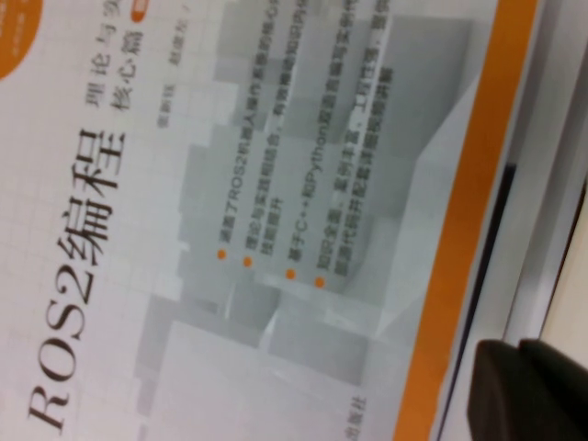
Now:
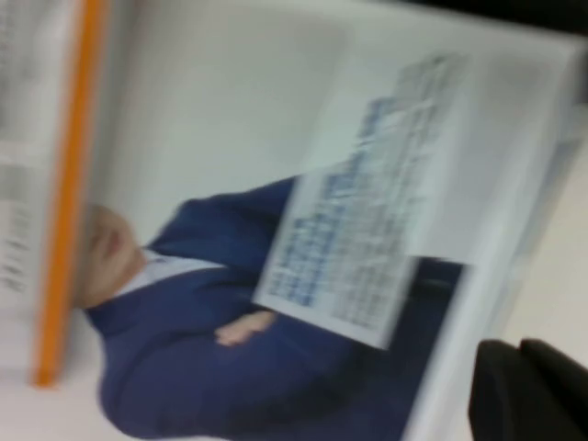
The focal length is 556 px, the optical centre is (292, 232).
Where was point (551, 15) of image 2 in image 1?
out of view
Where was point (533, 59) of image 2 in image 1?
out of view
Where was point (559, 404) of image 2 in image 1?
on the gripper
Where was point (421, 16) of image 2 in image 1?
out of view
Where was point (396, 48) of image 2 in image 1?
out of view
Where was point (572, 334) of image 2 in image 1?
out of view
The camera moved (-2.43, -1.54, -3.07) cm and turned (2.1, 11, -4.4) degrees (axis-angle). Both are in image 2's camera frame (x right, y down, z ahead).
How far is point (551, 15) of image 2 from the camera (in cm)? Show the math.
Match in image 1: out of view, so can't triangulate
Depth by eye ≈ 18.4 cm
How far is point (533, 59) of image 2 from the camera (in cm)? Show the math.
Match in image 1: out of view, so can't triangulate
Depth by eye ≈ 18.7 cm
